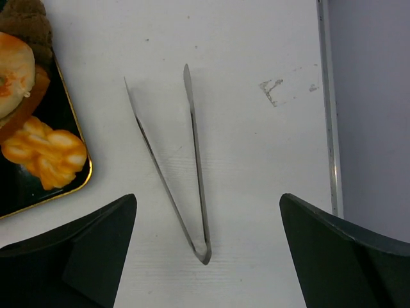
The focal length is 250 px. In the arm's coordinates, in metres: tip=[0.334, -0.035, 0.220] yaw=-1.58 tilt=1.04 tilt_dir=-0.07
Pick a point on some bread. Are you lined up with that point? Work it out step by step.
Bread: pixel (45, 154)
Where the gripper would land if lowered vertically: (191, 194)
Offset right in the image ≈ -0.183 m
Offset up in the image ≈ 0.045 m
Image right, in the arm's axes = (cos(yaw), sin(yaw)) = (cos(-1.58), sin(-1.58)) = (-0.009, -1.000)
Image up, in the arm's axes = (-sin(yaw), cos(yaw)) = (1.000, -0.009)
Move = offset right × image right + offset up × image up = -0.183 × (-0.009, -1.000) + 0.045 × (1.000, -0.009) = (0.047, 0.183) m
Target = tip + move = (0.334, -0.035) + (0.047, 0.183) = (0.381, 0.148) m
Length of the move = √(0.047² + 0.183²) = 0.189 m
Lined up (within 0.02 m)? 0.189 ≥ 0.02, so no
